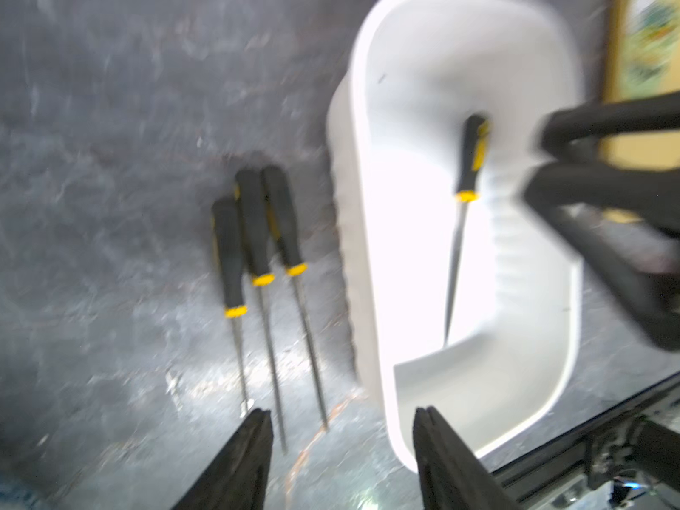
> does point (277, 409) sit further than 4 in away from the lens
Yes
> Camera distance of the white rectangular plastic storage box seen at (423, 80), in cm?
Approximately 20.3 cm
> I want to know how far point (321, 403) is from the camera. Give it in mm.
Approximately 202 mm
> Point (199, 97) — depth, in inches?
Approximately 6.2 in
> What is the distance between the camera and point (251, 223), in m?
Approximately 0.157 m
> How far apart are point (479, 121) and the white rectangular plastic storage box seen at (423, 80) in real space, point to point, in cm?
Approximately 5.3 cm
